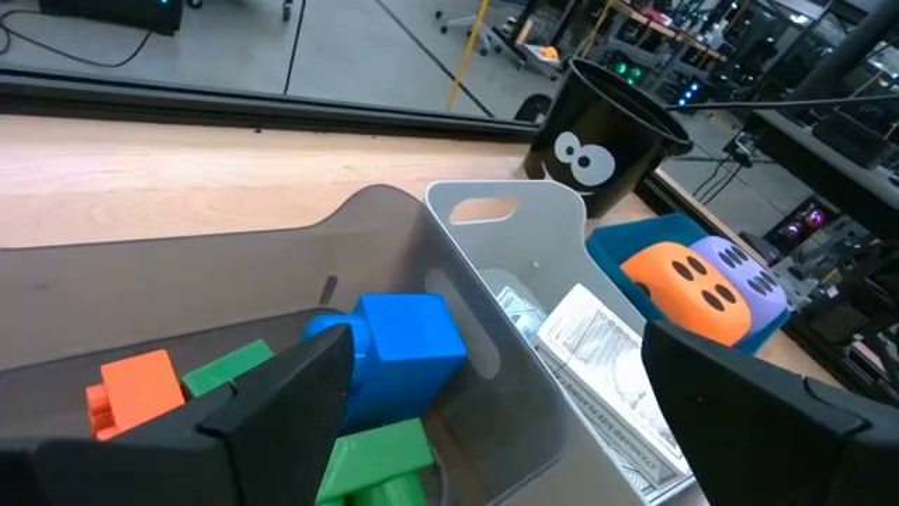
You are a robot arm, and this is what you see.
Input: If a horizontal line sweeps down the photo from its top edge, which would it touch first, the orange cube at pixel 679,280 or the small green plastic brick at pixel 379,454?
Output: the orange cube
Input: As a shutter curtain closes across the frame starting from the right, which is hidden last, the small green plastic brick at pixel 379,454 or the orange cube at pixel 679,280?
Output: the small green plastic brick
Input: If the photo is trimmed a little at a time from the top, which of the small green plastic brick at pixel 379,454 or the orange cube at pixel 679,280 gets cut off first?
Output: the orange cube
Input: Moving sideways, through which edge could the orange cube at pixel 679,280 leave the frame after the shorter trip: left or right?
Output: right
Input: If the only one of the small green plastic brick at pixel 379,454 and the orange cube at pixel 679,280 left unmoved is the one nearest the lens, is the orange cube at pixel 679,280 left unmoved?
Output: no
